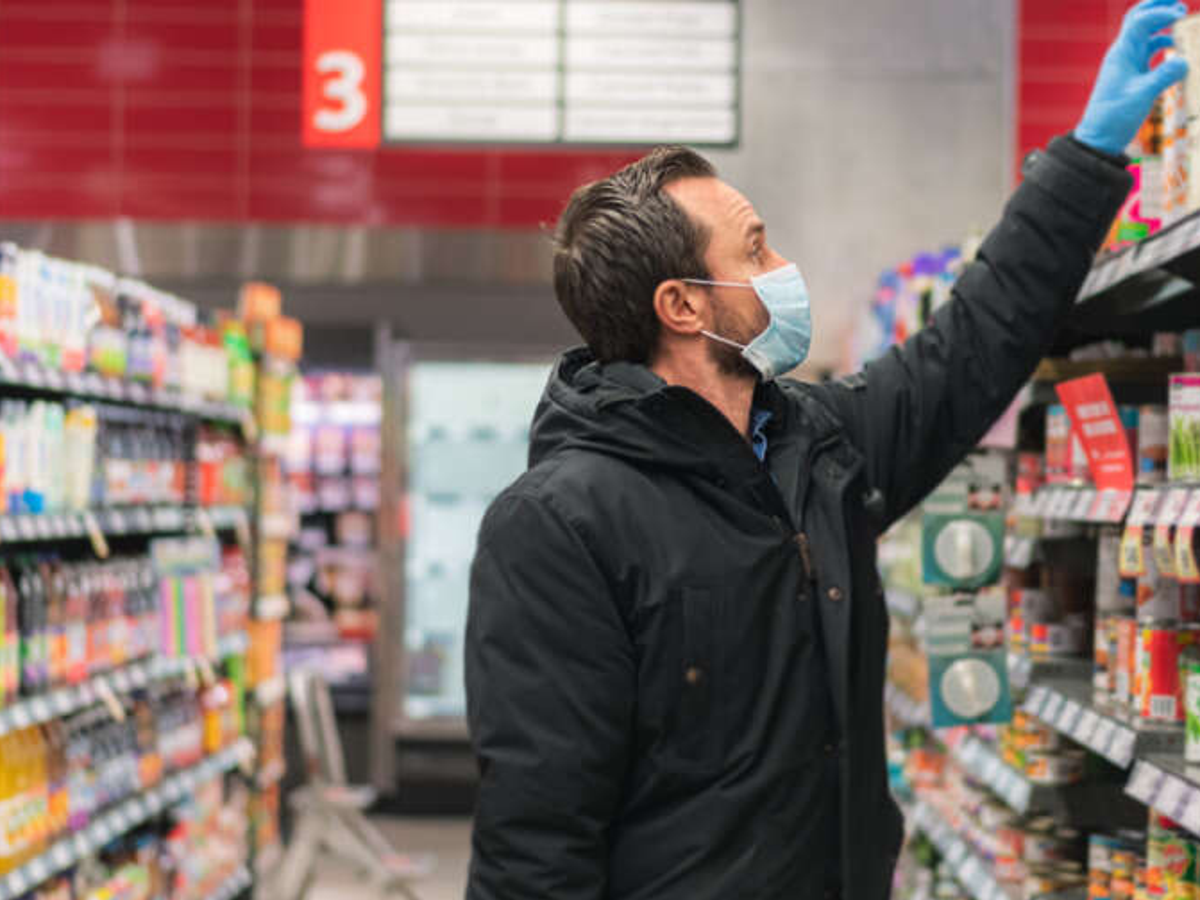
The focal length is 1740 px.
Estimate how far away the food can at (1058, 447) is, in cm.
358.4
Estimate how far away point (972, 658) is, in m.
3.551
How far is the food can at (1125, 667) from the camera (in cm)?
312.1
